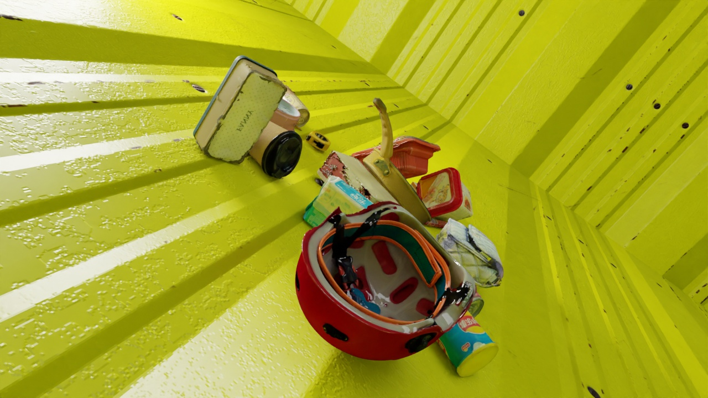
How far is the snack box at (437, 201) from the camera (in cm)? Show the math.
Opposite edges: (417, 193), (463, 193)
True span ≈ 12.6 cm
Span in pixels = 463 − 417 = 46 px
Focal length ≈ 510 px
Distance from the camera = focal length × true span / span in pixels = 510 × 12.6 / 46 = 139.7 cm
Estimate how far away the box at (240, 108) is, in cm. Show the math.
Opposite edges: (266, 66), (212, 158)
True span ≈ 17.7 cm
Span in pixels = √((266 − 212)² + (158 − 66)²) = 107 px
Distance from the camera = focal length × true span / span in pixels = 510 × 17.7 / 107 = 84.4 cm
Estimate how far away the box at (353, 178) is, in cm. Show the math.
Opposite edges: (318, 168), (397, 201)
True span ≈ 16.6 cm
Span in pixels = √((397 − 318)² + (201 − 168)²) = 86 px
Distance from the camera = focal length × true span / span in pixels = 510 × 16.6 / 86 = 98.4 cm
